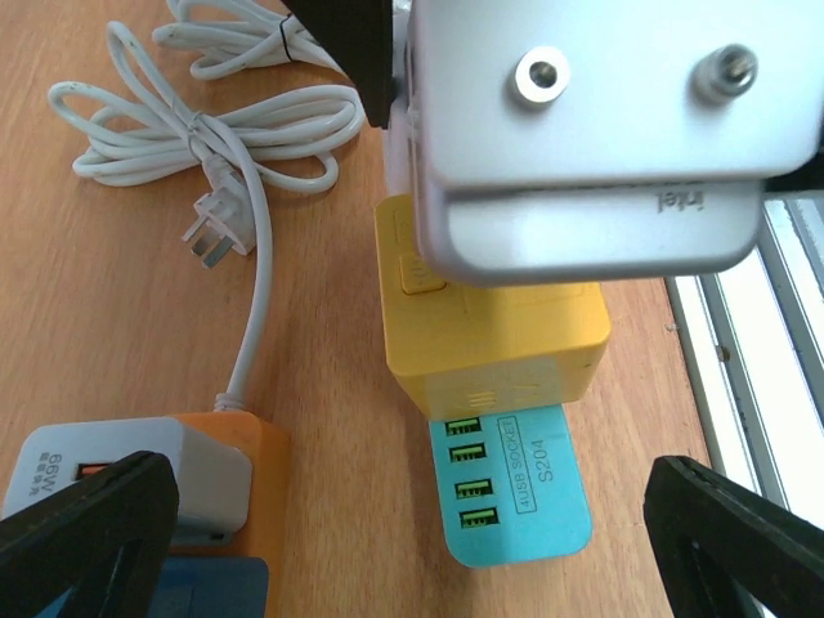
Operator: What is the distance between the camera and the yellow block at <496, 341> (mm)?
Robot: Looks like 132 millimeters.
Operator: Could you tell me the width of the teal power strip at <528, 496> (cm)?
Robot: About 4.8 centimeters.
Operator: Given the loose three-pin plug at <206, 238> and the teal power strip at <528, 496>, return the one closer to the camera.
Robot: Looks like the teal power strip.
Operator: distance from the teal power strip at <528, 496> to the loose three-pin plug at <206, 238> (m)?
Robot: 0.194 meters
